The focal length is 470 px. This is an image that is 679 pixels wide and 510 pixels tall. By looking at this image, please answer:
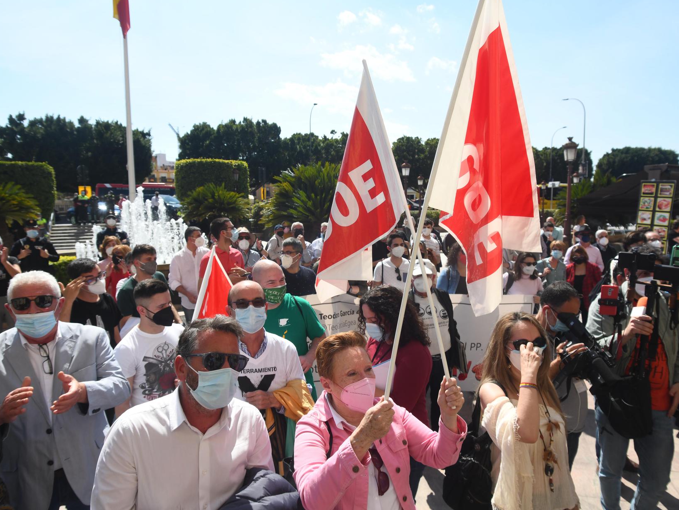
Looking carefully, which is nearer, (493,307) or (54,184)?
(493,307)

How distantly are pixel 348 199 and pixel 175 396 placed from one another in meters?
1.61

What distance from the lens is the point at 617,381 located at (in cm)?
279

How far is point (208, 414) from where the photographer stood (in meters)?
1.89

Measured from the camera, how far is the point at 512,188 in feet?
8.97

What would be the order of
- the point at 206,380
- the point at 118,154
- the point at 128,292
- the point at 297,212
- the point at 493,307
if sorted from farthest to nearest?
the point at 118,154 → the point at 297,212 → the point at 128,292 → the point at 493,307 → the point at 206,380

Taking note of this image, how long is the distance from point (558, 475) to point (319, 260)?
75.3 inches

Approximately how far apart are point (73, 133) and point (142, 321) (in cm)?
5737

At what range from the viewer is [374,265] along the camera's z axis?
9.17m

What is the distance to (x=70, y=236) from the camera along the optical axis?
82.8ft

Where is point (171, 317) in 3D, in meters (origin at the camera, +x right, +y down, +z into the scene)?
(-1.14, 0.43, 3.26)

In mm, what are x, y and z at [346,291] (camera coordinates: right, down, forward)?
(84, 392, 5040)

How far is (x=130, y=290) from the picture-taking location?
14.4ft

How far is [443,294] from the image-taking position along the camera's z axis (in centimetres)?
426

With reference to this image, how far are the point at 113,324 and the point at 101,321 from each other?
11cm

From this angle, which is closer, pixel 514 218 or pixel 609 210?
pixel 514 218

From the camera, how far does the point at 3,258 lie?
6.29m

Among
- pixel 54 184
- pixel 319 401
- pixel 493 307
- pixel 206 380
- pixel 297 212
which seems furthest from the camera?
pixel 54 184

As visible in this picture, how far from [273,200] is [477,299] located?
14.8 m

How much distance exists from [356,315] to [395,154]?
61481 mm

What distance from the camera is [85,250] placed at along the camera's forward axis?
17.5 meters

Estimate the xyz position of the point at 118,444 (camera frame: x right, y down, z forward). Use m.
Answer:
(-0.79, 0.68, 1.72)

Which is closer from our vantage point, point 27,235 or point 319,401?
point 319,401
